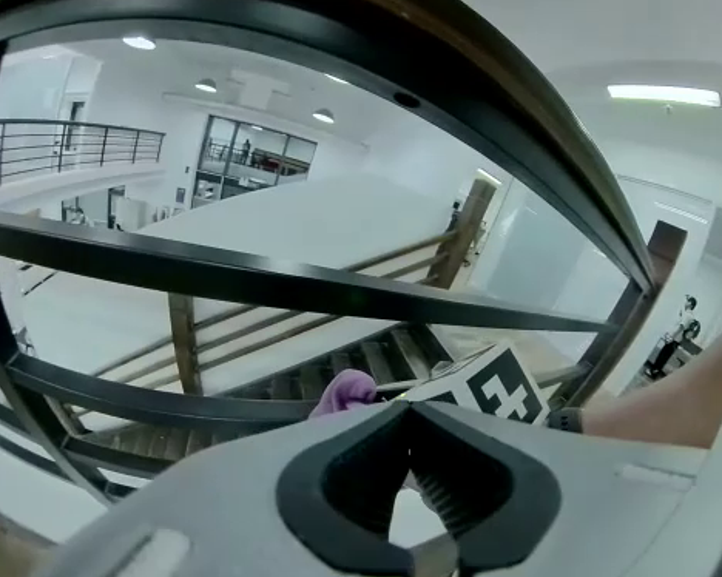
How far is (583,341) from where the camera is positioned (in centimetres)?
190.1

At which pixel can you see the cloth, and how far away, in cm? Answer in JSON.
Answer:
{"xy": [344, 392], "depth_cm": 26.1}

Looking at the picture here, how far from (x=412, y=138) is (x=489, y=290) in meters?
2.877

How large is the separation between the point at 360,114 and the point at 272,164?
2.944 metres

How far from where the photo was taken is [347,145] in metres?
6.307

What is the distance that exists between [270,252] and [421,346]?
4.363ft

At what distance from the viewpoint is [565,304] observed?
221.1 cm

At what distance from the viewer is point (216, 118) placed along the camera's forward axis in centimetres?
554.7

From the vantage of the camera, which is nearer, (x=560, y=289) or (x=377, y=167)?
(x=560, y=289)

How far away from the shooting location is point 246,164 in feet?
20.733

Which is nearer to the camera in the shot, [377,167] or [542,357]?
[542,357]

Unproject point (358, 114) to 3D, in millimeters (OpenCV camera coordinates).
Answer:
(-211, -4575, 5361)

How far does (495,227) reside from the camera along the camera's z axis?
3.070 m

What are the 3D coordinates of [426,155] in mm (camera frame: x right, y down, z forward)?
(864, -1884, 2901)

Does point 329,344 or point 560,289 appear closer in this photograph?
point 329,344

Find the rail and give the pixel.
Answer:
[371, 16]

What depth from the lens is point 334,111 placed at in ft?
17.435

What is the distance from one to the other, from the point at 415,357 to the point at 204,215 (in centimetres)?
177.3

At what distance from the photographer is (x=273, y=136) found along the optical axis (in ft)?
20.018
